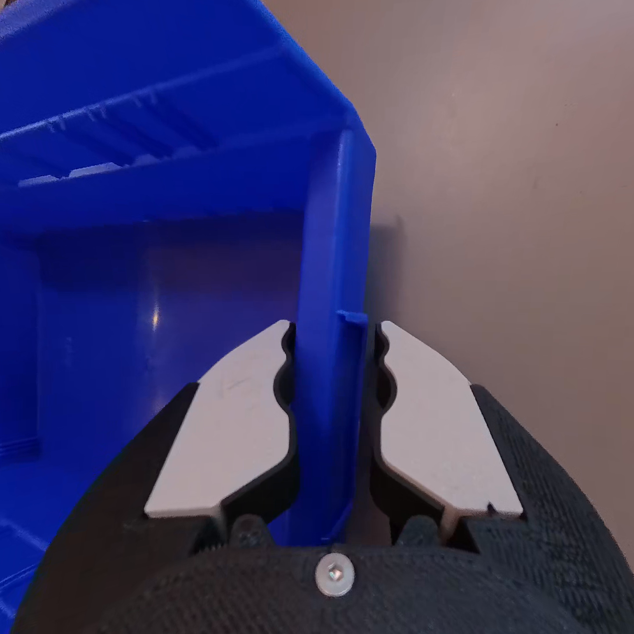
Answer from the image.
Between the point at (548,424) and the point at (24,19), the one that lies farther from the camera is the point at (548,424).
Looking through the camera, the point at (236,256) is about 18.9 centimeters away.
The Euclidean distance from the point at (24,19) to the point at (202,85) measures 4.2 centimeters.
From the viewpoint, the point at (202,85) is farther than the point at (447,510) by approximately 4.6 centimeters.
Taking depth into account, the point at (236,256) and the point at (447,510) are 16.3 centimeters apart.
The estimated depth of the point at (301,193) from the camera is 15.4 centimeters.
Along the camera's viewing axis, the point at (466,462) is 6.7 centimeters out.
